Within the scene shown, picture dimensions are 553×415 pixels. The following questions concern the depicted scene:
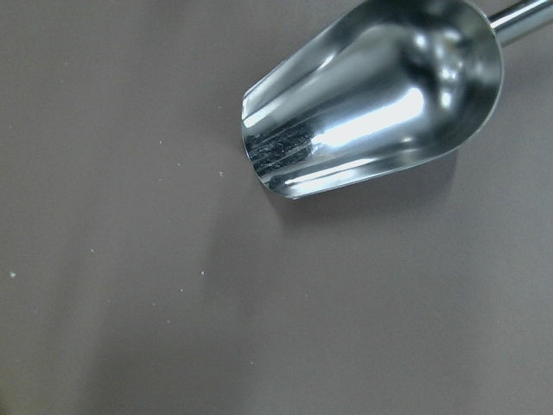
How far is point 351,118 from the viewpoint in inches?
9.13

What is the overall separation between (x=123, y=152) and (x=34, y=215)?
0.068 metres

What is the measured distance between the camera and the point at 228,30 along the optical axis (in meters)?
0.260

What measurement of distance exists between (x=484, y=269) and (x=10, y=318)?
290 millimetres

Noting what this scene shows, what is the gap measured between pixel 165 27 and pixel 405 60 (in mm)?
154

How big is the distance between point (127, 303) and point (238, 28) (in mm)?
188

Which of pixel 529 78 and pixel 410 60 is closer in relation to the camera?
pixel 410 60

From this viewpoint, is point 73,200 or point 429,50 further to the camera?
point 73,200

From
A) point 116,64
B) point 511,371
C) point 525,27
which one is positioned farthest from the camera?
point 116,64

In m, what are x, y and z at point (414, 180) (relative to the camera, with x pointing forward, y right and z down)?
(0.248, 0.085, -0.016)

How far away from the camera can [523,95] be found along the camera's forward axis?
25.3cm

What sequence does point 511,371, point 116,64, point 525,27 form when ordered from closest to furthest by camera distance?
point 525,27 → point 511,371 → point 116,64

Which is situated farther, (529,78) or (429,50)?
(529,78)

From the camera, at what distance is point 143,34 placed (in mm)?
261

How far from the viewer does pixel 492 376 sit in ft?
0.773

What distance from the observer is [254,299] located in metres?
0.242

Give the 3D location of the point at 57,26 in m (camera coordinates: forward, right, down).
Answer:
(0.262, -0.145, -0.118)

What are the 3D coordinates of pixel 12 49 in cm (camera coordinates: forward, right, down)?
(26.1, -17.4, -10.3)

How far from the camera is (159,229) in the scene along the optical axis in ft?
0.811

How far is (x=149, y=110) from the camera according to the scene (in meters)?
0.255

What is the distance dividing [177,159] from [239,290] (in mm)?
91

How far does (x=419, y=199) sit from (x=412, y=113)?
0.173 feet

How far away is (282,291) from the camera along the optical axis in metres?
0.242
